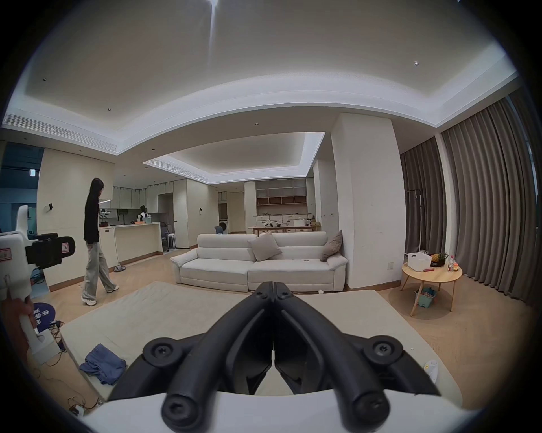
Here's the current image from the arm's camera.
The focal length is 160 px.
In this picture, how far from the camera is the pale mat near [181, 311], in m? Around 0.84 m.
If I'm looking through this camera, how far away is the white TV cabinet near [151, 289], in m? No white TV cabinet visible.
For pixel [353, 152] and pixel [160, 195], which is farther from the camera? Pixel [160, 195].
